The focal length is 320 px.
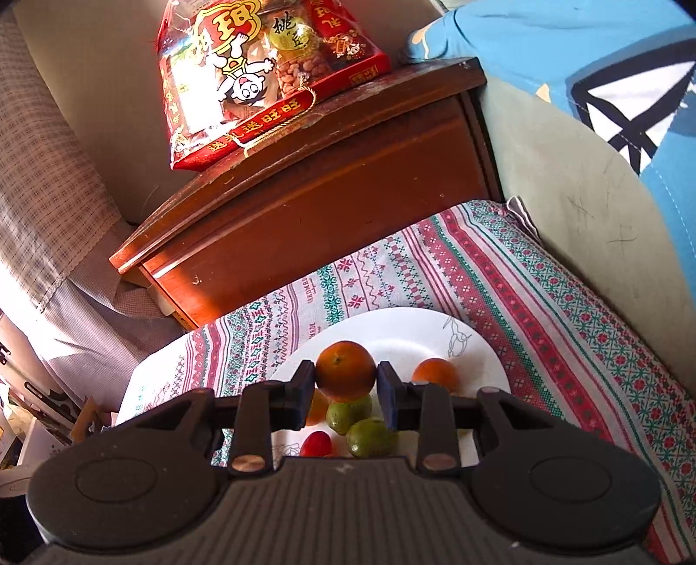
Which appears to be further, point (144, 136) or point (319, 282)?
point (144, 136)

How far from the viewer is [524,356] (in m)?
0.188

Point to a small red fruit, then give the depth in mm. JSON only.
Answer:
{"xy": [316, 443], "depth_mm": 199}

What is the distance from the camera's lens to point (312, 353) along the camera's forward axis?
0.911 feet

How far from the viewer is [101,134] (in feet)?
1.898

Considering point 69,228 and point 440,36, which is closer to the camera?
point 440,36

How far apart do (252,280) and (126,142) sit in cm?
60.0

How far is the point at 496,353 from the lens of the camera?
0.203 metres

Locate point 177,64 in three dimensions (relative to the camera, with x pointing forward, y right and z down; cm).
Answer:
(39.3, -28.1, -38.6)

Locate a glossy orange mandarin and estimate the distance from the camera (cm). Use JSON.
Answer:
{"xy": [345, 370], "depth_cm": 13.4}

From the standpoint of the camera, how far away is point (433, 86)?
0.245m

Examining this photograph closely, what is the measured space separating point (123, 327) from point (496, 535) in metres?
0.660

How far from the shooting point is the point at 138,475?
45 mm

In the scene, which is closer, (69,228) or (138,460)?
(138,460)

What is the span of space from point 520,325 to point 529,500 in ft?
0.626

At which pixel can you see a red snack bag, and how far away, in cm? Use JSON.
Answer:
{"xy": [261, 74], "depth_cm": 38.7}

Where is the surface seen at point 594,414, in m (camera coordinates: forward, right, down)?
(0.132, 0.142, 0.069)

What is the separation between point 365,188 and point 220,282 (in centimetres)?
21.0

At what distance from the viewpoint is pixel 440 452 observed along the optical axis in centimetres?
6.1

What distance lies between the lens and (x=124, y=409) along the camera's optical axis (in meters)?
0.372
